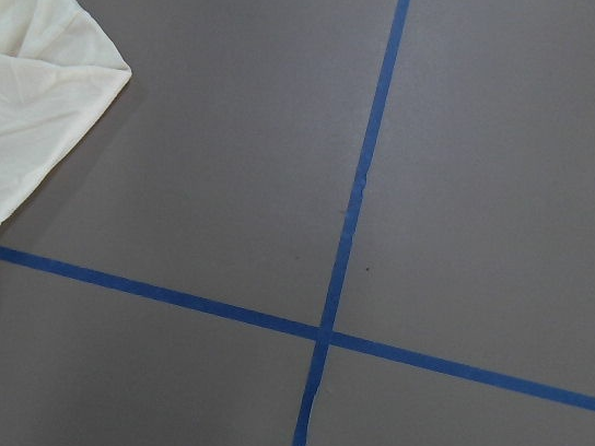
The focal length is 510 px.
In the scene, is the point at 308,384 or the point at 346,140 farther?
the point at 346,140

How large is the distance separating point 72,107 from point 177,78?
0.281 ft

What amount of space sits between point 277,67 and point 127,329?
24.0cm

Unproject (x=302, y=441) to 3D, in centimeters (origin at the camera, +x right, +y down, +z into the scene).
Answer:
(0.3, 15.4, 35.5)

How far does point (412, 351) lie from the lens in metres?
0.377

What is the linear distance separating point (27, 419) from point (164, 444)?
0.316 feet

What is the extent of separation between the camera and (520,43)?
1.464ft

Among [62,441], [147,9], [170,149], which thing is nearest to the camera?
[62,441]

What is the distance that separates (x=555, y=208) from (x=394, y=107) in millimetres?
152

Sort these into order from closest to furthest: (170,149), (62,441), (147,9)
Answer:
(62,441) → (170,149) → (147,9)

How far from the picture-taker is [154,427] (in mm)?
348

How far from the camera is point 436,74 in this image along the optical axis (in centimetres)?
43.2

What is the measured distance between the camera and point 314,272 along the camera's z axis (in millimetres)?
384

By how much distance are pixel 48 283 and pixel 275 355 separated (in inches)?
6.88

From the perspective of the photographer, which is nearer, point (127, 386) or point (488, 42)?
point (127, 386)

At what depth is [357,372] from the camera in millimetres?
370

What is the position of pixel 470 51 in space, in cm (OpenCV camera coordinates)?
(14.8, -14.6, 44.0)

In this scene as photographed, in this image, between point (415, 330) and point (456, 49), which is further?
point (456, 49)

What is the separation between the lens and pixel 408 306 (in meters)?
0.384

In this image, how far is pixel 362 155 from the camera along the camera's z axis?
41.0 cm

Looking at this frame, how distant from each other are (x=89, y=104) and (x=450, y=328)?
12.94 inches

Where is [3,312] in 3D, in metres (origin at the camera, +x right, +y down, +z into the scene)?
(-0.213, 0.065, 0.358)

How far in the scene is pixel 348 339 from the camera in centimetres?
37.5
